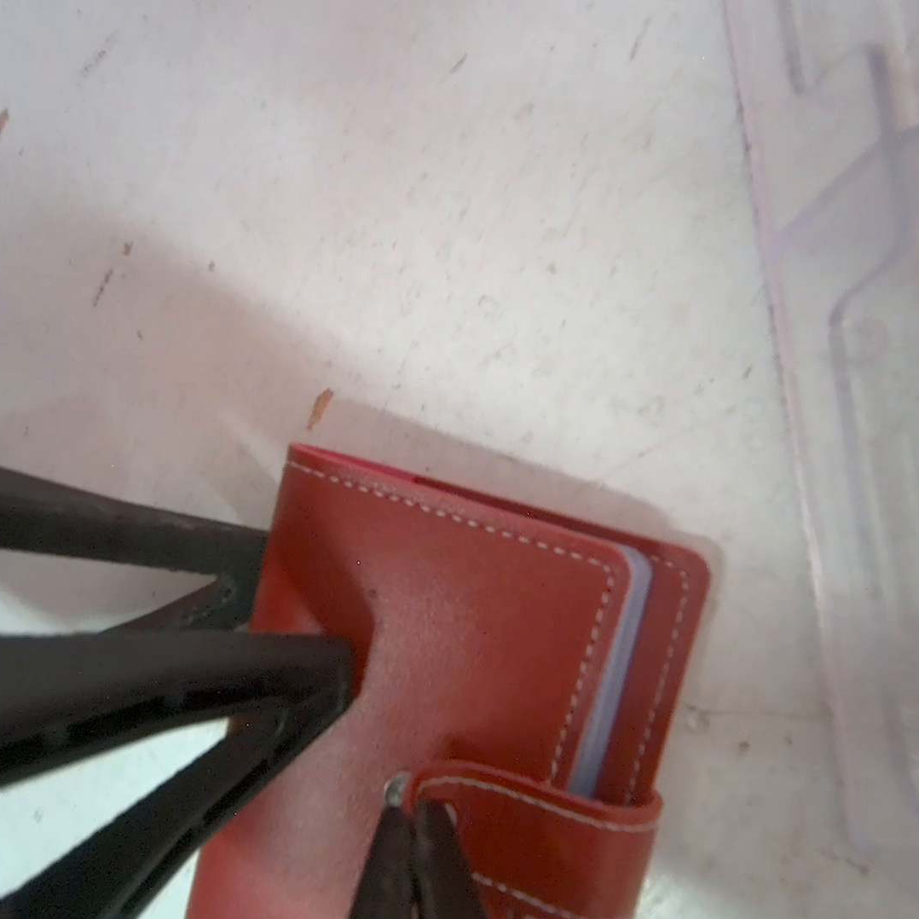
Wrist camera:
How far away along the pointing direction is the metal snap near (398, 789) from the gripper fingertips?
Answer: 0.4 inches.
